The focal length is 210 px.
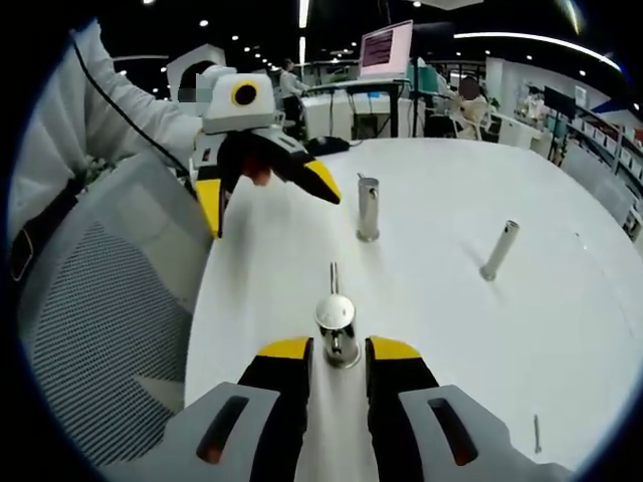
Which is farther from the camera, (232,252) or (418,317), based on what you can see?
(232,252)

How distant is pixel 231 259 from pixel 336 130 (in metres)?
1.869

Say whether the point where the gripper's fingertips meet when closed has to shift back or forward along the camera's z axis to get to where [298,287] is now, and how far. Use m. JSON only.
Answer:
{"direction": "forward", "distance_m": 0.059}

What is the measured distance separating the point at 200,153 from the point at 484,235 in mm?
319

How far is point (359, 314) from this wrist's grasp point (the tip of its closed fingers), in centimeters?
4.0

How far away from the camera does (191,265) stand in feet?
0.749

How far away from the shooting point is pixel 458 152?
1.427ft

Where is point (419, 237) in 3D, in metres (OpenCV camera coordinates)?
(0.097, -0.009, 0.219)

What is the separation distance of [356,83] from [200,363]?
0.664 metres

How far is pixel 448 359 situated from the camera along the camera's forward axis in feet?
0.396

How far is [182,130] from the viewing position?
0.689ft

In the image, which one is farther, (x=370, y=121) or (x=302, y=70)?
(x=302, y=70)

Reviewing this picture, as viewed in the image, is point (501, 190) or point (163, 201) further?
point (501, 190)

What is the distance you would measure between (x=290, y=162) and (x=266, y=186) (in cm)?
18.2

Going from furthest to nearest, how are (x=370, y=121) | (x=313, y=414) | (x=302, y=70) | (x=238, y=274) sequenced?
(x=302, y=70)
(x=370, y=121)
(x=238, y=274)
(x=313, y=414)

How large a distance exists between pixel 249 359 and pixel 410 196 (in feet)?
0.909

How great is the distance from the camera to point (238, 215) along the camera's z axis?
28.6 centimetres

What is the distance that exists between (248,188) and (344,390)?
345 millimetres

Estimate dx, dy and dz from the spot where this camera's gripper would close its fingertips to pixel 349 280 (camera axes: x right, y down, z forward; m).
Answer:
(0.012, -0.031, 0.060)

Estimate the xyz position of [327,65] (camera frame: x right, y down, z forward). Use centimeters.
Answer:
(-8.8, -418.1, 363.9)

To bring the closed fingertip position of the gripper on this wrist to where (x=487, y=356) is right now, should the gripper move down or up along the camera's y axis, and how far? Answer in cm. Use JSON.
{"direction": "down", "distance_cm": 2.3}

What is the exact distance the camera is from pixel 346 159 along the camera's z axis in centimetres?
40.8

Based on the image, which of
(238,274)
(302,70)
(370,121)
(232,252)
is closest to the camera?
(238,274)

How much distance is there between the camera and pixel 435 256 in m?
0.196

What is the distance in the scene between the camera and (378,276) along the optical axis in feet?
0.612

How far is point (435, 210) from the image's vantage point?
0.254m

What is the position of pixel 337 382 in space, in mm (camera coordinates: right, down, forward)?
(4, 91, 122)
